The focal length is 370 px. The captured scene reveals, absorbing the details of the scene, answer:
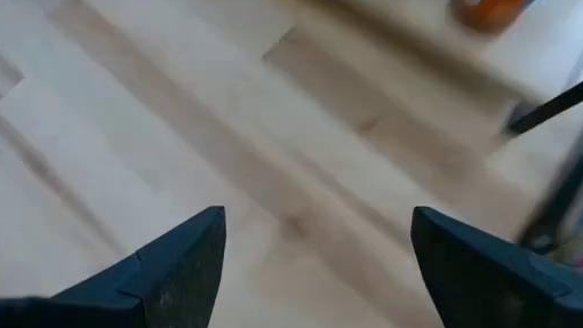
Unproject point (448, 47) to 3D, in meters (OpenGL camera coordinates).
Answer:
(0.105, 0.078, -0.246)

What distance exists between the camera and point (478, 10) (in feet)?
0.751

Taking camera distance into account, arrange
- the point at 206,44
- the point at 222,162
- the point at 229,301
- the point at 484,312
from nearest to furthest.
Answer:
the point at 484,312, the point at 229,301, the point at 222,162, the point at 206,44

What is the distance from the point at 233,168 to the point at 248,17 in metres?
0.128

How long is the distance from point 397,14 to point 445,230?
20.5cm

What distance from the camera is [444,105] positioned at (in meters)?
0.283

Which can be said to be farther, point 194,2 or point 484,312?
point 194,2

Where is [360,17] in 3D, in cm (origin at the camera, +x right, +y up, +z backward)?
(5.7, 12.0, -30.2)

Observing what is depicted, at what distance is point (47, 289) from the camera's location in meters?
0.240

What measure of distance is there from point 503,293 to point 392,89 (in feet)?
0.770

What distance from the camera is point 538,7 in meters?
0.255

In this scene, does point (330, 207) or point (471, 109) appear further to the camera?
point (471, 109)

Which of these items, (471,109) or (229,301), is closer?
(229,301)

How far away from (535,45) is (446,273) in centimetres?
23.0

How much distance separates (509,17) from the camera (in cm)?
22.8

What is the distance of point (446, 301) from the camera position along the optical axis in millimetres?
88

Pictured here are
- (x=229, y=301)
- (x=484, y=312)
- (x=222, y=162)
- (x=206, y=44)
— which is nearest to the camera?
(x=484, y=312)

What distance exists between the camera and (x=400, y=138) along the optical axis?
0.275 meters

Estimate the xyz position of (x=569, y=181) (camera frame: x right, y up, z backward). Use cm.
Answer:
(19.9, -1.2, -26.5)

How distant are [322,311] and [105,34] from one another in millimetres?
267

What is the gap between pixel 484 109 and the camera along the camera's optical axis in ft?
0.927

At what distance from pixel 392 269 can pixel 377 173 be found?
0.067 metres

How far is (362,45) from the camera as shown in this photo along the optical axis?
11.63 inches
